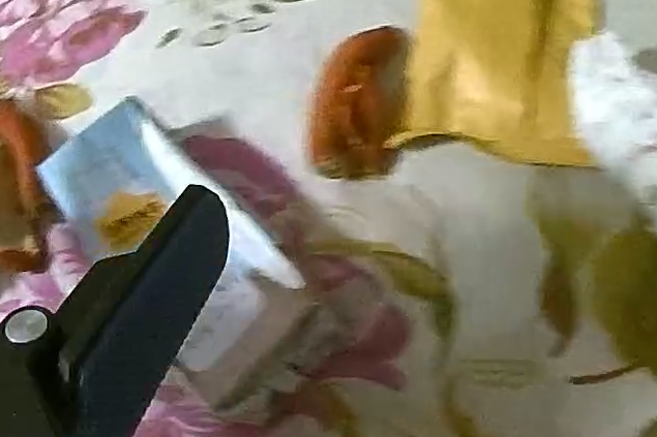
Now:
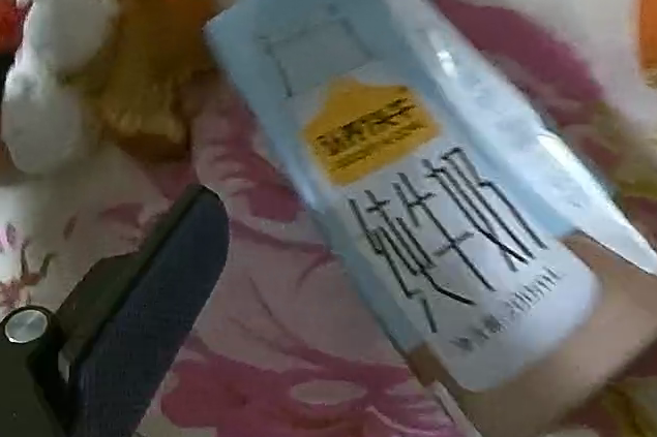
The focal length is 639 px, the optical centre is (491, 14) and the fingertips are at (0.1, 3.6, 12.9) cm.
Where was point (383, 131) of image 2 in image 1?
[142, 222]
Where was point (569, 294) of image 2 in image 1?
[246, 307]
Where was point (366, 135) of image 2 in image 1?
[132, 224]
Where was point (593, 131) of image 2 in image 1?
[291, 213]
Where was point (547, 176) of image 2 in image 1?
[237, 238]
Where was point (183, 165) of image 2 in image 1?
[43, 269]
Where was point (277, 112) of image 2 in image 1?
[81, 217]
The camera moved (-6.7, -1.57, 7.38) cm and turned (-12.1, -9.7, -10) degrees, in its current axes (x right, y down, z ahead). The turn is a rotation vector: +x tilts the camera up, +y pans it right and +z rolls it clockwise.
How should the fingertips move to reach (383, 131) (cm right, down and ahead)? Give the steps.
Same point in image 1: (142, 222)
Lens distortion: too large to triangulate
Depth by eye ≈ 13.4 cm
Right of the camera = (x - centre x) * depth / focal length = (383 - 491) * 13.4 / 639 = -2.3 cm
Down from the camera = (y - centre y) * depth / focal length = (131 - 14) * 13.4 / 639 = 2.5 cm
Offset = (right, down, depth) - fingertips = (-2.3, 2.5, 13.4) - (0.1, 3.6, 12.9) = (-2.4, -1.1, 0.5) cm
If I closed now, would that point be between the fingertips? maybe
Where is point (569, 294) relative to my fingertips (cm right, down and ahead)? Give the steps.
Same point in image 1: (246, 307)
Lens distortion: too large to triangulate
Depth by eye ≈ 11.2 cm
Right of the camera ≈ 1.5 cm
Down from the camera ≈ 5.3 cm
Offset = (right, down, depth) - fingertips = (1.5, 5.3, 11.2) - (0.1, 3.6, 12.9) = (1.4, 1.7, -1.7) cm
If I closed now, would that point be between the fingertips? maybe
